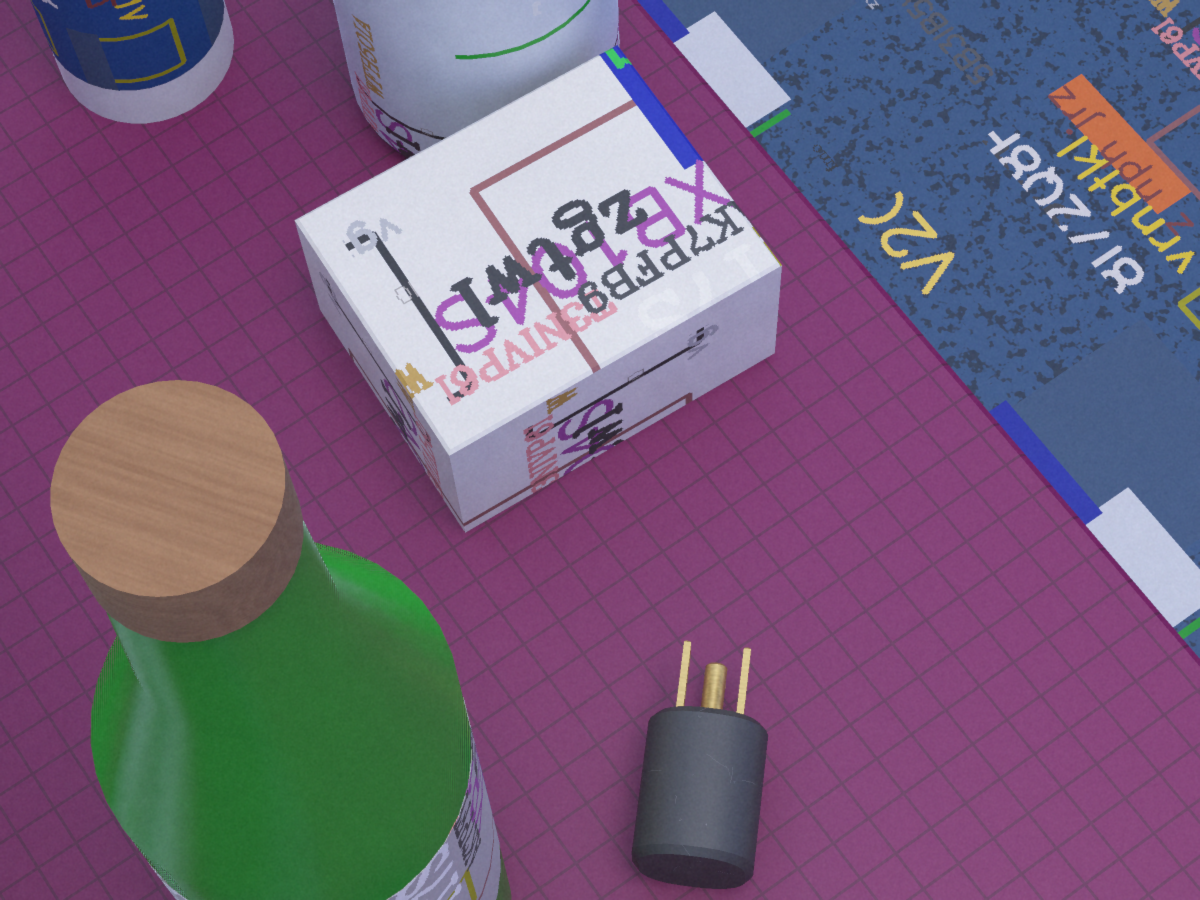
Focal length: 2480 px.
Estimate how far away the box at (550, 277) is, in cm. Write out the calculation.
Real size ≈ 9.1 cm
Edge pixels: (368, 383), (718, 180)
Apparent size = √((718 − 368)² + (383 − 180)²) = 405 px
Depth = focal length × real size ÷ apparent size = 2480 × 9.1 ÷ 405 = 55.7 cm
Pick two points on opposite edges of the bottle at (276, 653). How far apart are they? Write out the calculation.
Real size ≈ 5.5 cm
Edge pixels: (94, 697), (433, 617)
Apparent size = √((433 − 94)² + (697 − 617)²) = 348 px
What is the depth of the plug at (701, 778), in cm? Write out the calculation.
Real size ≈ 4.8 cm
Edge pixels: (690, 886), (714, 662)
Apparent size = √((714 − 690)² + (886 − 662)²) = 225 px
Depth = focal length × real size ÷ apparent size = 2480 × 4.8 ÷ 225 = 52.9 cm
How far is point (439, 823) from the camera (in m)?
0.405
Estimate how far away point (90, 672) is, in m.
0.551
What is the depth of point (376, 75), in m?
0.570
